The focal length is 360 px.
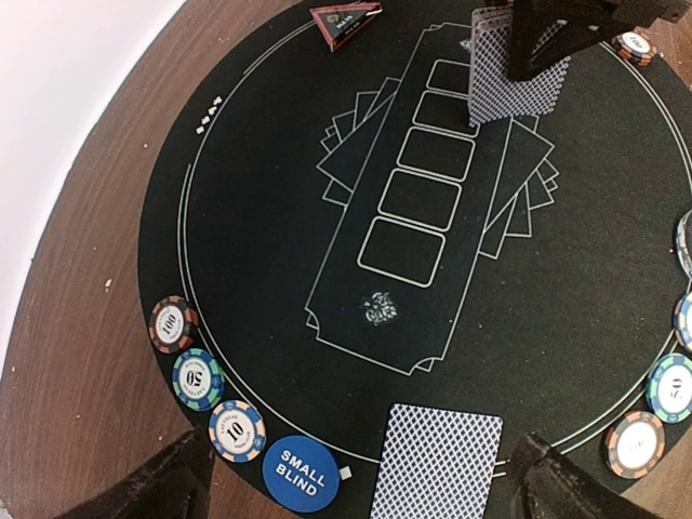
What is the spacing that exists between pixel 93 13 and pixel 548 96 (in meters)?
0.508

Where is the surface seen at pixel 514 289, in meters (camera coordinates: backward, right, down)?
(-0.193, 0.090, 0.011)

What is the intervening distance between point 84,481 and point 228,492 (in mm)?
169

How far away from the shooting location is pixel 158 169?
0.285 m

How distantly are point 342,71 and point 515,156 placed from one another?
0.498ft

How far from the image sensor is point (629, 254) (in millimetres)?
180

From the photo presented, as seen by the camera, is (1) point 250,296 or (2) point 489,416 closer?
(2) point 489,416

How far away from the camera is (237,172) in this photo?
0.852 ft

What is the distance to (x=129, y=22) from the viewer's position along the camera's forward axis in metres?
0.343

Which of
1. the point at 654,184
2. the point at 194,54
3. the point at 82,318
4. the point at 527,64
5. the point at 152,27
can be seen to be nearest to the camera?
the point at 527,64

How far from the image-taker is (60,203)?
0.326m

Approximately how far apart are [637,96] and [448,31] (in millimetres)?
163

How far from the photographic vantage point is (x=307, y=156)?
0.248 meters

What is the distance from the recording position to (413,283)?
0.208 meters

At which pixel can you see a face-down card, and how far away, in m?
(438, 460), 0.178 m

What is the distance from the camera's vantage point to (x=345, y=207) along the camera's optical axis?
230 mm

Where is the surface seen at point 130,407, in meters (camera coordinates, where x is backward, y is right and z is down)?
(-0.234, -0.177, 0.107)

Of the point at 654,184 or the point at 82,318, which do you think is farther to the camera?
the point at 82,318
